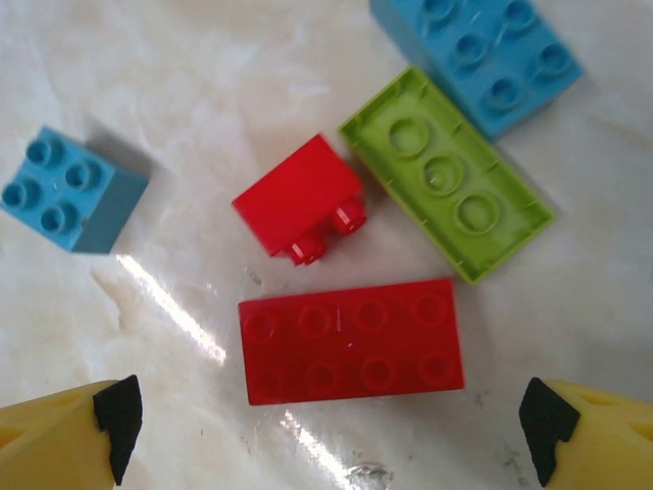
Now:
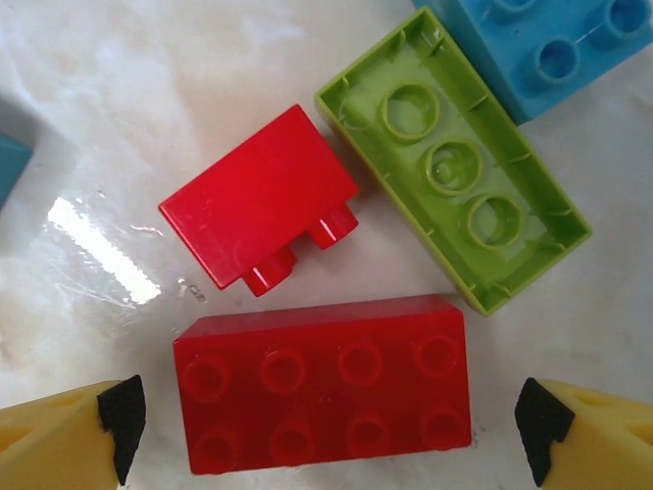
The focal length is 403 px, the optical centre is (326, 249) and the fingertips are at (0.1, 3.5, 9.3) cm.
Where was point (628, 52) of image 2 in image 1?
[564, 83]
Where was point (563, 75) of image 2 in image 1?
[512, 102]
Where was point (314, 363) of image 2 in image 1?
[337, 317]
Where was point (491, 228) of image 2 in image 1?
[477, 220]
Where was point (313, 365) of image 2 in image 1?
[336, 319]
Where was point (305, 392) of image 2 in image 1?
[331, 339]
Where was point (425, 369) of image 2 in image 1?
[420, 319]
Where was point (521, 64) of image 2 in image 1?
[483, 97]
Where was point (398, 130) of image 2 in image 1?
[399, 150]
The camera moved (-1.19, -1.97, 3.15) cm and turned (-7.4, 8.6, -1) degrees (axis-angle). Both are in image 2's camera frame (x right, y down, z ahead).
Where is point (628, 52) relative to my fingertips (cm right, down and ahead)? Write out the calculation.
Match in image 1: (564, 83)
Lens distortion: small
Corrected for the turn = (564, 83) rotated by (7.4, -8.6, 1) degrees = (503, 38)
Parallax in x = 503 - 628 = -125 px
Pixels from centre = 503 - 326 = 177 px
Depth = (focal length * move right - pixels from centre * move ahead) / parallax = (403 * (-1.19) - 177 * 3.15) / (-125) = (-479.57 - 557.55) / (-125) = -1037.12 / (-125) = 8.3 cm
Right of the camera = (x - centre x) * depth / focal length = (628 - 326) * 8.3 / 403 = 6.2 cm
Down from the camera = (y - centre y) * depth / focal length = (52 - 249) * 8.3 / 403 = -4.1 cm
From the fingertips = (right, down, depth) - fingertips = (6.2, -4.1, 8.3) - (0.1, 3.5, 9.3) = (6.1, -7.6, -1.0) cm
Between the fingers? no
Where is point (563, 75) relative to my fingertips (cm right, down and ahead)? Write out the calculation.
Match in image 1: (512, 102)
Lens distortion: small
Corrected for the turn = (512, 102) rotated by (7.4, -8.6, 1) degrees = (454, 53)
Parallax in x = 454 - 563 = -109 px
Pixels from centre = 454 - 326 = 128 px
Depth = (focal length * move right - pixels from centre * move ahead) / parallax = (403 * (-1.19) - 128 * 3.15) / (-109) = (-479.57 - 403.2) / (-109) = -882.77 / (-109) = 8.1 cm
Right of the camera = (x - centre x) * depth / focal length = (563 - 326) * 8.1 / 403 = 4.8 cm
Down from the camera = (y - centre y) * depth / focal length = (75 - 249) * 8.1 / 403 = -3.5 cm
From the fingertips = (right, down, depth) - fingertips = (4.8, -3.5, 8.1) - (0.1, 3.5, 9.3) = (4.7, -7.0, -1.2) cm
Between the fingers? no
